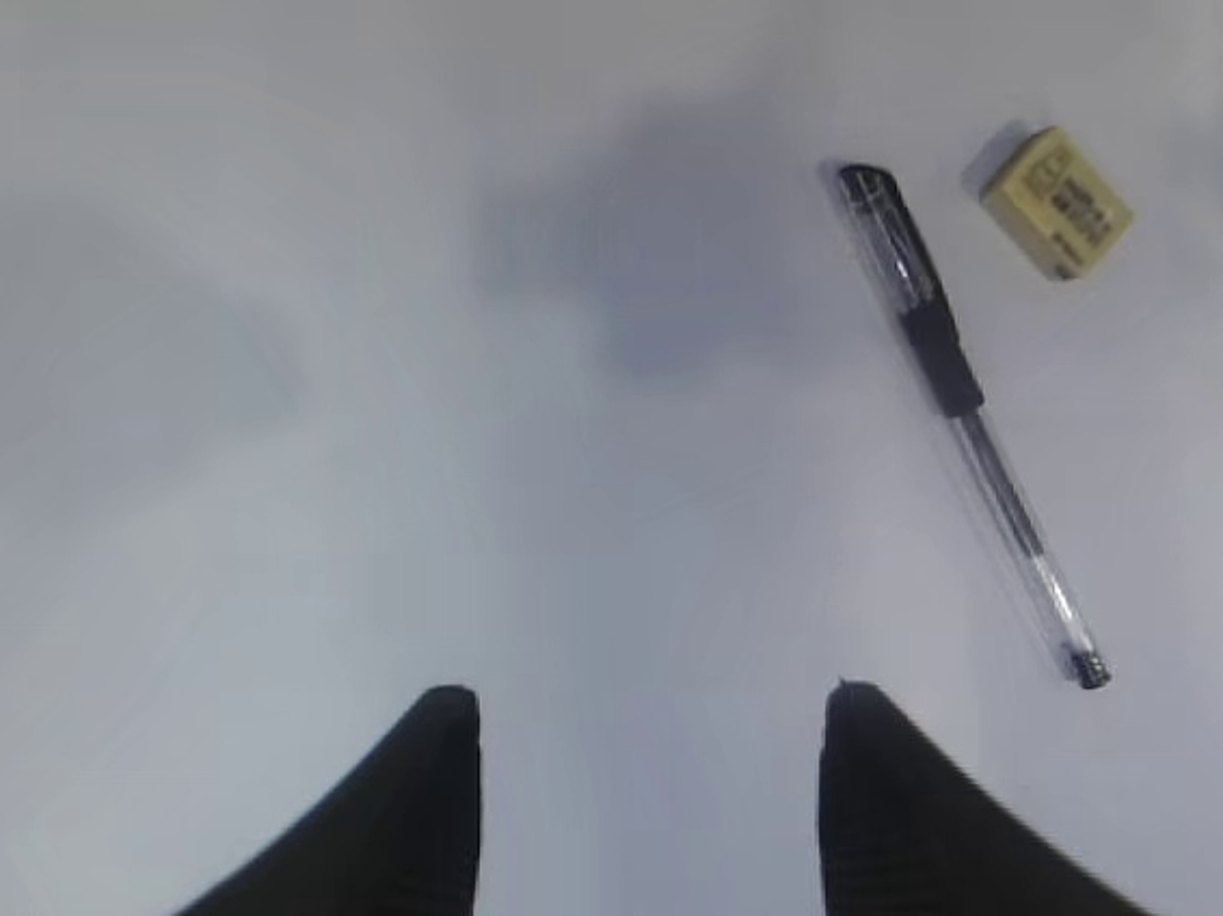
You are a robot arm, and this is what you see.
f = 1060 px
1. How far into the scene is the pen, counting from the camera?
Depth: 27.4 centimetres.
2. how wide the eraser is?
3.5 centimetres or so.
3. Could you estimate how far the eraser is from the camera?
Close to 26.4 centimetres.
